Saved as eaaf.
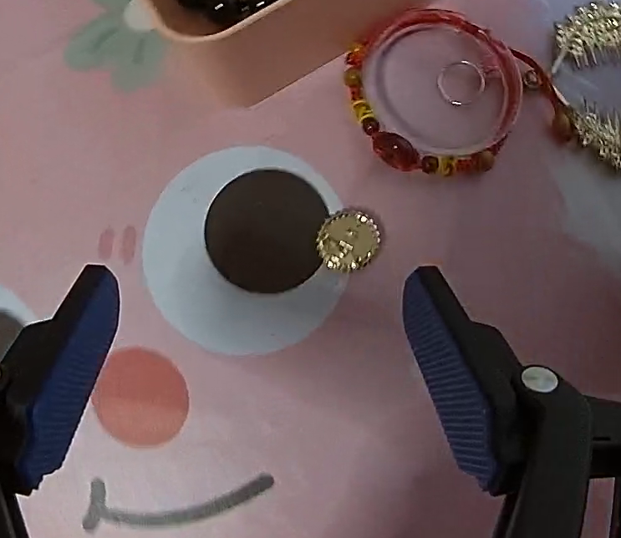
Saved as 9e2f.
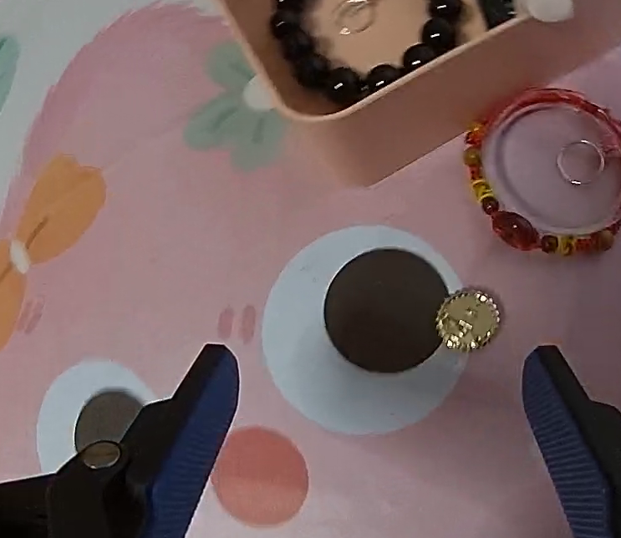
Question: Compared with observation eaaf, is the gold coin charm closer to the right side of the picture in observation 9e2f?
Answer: yes

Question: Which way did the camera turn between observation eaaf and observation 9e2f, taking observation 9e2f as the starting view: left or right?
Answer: right

